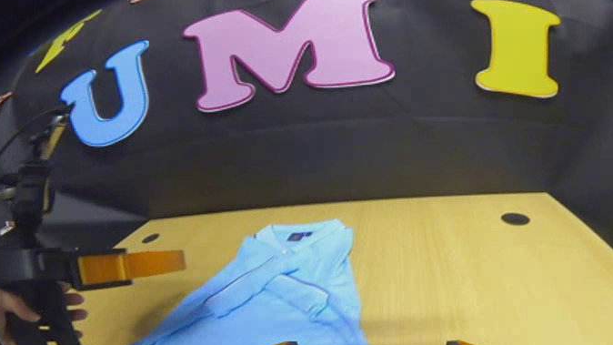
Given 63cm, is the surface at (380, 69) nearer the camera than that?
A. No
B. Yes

B. Yes

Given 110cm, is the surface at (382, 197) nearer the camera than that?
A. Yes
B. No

A. Yes

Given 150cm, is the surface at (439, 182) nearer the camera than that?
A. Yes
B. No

A. Yes

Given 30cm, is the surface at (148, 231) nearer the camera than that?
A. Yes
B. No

B. No

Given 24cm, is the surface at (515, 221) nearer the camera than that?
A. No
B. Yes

A. No

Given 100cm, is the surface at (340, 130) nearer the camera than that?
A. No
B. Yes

B. Yes

